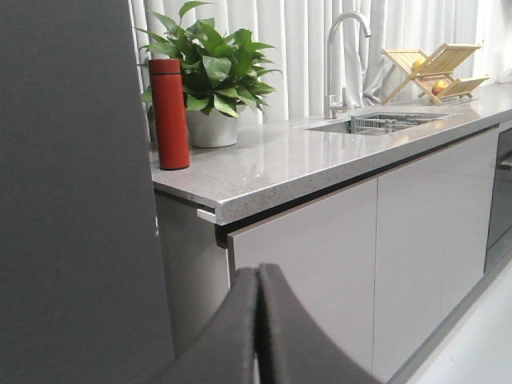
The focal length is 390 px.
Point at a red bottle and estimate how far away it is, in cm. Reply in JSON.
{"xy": [169, 113], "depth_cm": 85.6}
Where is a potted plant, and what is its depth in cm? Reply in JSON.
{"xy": [211, 81], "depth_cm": 101.4}
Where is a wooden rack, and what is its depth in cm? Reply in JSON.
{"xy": [435, 67], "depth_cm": 217.8}
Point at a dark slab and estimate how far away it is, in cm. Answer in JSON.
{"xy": [72, 200], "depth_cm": 44.5}
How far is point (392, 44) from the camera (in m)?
2.290
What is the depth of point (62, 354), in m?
0.461
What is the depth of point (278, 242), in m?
0.763
